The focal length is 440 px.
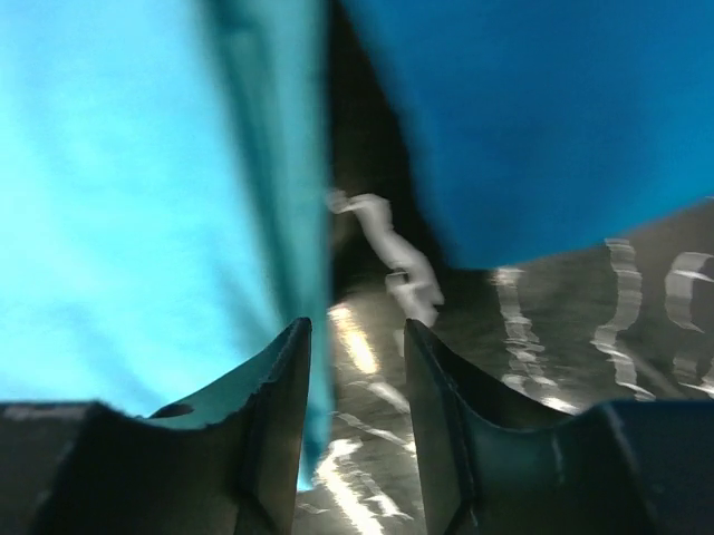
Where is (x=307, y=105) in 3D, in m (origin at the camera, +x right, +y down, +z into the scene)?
(-0.015, -0.047, 0.122)

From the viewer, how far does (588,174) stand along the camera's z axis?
71 millimetres

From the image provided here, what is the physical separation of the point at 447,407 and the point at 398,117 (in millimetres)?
85

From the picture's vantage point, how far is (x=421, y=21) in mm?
65

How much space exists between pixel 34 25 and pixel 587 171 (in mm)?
135

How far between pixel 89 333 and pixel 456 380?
0.132 meters

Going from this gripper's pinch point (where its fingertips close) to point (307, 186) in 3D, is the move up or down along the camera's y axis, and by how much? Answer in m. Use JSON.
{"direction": "up", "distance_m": 0.045}

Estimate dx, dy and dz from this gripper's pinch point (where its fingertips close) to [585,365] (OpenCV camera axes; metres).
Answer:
(0.080, 0.013, 0.003)

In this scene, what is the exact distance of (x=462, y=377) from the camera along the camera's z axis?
94 millimetres

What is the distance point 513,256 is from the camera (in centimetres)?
8.5

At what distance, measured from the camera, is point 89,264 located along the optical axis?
141mm

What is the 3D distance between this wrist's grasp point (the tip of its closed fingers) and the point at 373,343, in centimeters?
1.8

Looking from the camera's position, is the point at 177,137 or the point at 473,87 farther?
the point at 177,137

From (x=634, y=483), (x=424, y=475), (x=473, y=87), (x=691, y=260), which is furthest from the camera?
(x=691, y=260)

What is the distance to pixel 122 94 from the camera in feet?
0.374

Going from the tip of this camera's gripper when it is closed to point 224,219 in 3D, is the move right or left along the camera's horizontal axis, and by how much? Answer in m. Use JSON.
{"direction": "left", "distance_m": 0.038}

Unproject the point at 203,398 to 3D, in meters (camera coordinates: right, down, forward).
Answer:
(-0.030, 0.024, 0.081)

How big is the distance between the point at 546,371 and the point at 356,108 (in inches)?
4.39

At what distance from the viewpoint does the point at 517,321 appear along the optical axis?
0.149 m

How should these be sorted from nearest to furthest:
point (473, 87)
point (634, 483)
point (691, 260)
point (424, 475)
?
point (634, 483) → point (473, 87) → point (424, 475) → point (691, 260)

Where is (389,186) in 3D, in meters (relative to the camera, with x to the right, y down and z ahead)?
(0.009, -0.027, 0.136)

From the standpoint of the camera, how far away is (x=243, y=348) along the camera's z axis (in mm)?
146

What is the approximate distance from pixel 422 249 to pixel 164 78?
8.8 centimetres

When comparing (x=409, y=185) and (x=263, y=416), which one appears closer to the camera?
(x=263, y=416)

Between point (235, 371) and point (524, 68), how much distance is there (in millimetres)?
81

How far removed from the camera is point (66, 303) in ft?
0.489

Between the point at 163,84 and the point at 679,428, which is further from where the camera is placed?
the point at 163,84
